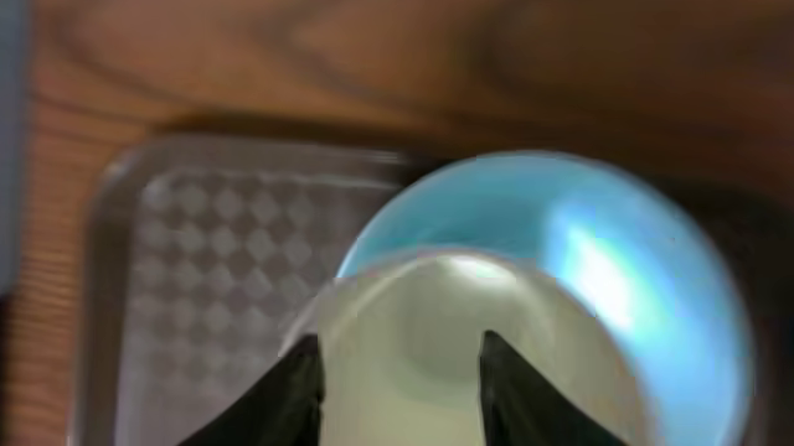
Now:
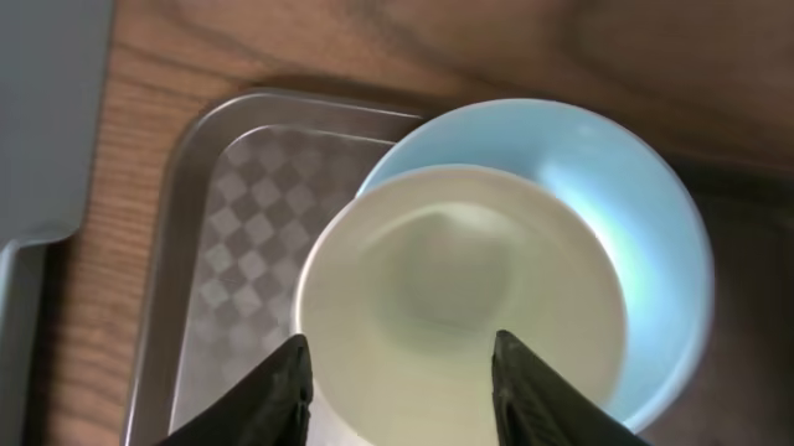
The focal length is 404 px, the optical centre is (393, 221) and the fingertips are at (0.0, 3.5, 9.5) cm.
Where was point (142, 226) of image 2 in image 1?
[71, 278]
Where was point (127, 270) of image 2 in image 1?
[62, 325]
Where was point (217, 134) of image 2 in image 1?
[131, 184]
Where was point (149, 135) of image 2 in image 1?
[73, 185]
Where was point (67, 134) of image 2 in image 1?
out of view
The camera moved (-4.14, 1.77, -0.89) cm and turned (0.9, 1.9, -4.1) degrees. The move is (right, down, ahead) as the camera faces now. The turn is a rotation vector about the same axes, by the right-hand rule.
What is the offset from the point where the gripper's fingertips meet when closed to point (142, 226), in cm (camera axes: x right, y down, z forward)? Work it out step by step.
In image 1: (71, 278)
Lens distortion: small
Corrected for the turn = (71, 278) rotated by (-0.9, -1.9, 4.1) degrees = (44, 262)
Disparity in x = 44 − 142 = -98 px
Pixels from centre = 44 − 393 = -349 px
Depth = (focal length × move right − pixels from centre × move ahead) ÷ disparity = (404 × (-4.14) − (-349) × (-0.89)) ÷ (-98) = (-1672.56 − 310.61) ÷ (-98) = -1983.17 ÷ (-98) = 20.2 cm
Right of the camera ≈ -12.7 cm
Down from the camera ≈ 0.2 cm
From the fingertips = (right, down, depth) − fingertips = (-12.7, 0.2, 20.2) − (0.0, 3.5, 9.5) = (-12.7, -3.3, 10.7) cm
Between the fingers? no
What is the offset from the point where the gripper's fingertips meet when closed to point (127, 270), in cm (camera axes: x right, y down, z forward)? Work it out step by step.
In image 1: (62, 325)
Lens distortion: small
Corrected for the turn = (62, 325) rotated by (-0.9, -1.9, 4.1) degrees = (31, 310)
Disparity in x = 31 − 127 = -96 px
Pixels from centre = 31 − 393 = -362 px
Depth = (focal length × move right − pixels from centre × move ahead) ÷ disparity = (404 × (-4.14) − (-362) × (-0.89)) ÷ (-96) = (-1672.56 − 322.18) ÷ (-96) = -1994.74 ÷ (-96) = 20.8 cm
Right of the camera ≈ -13.9 cm
Down from the camera ≈ 2.6 cm
From the fingertips = (right, down, depth) − fingertips = (-13.9, 2.6, 20.8) − (0.0, 3.5, 9.5) = (-13.9, -0.9, 11.3) cm
Between the fingers? no
